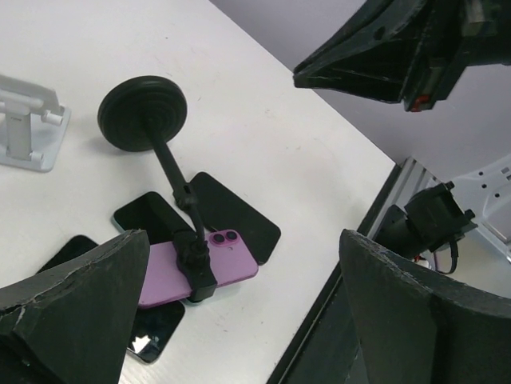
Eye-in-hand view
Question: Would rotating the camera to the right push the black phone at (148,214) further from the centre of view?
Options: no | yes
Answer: yes

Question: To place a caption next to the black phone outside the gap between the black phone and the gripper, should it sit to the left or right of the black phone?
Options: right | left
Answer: left

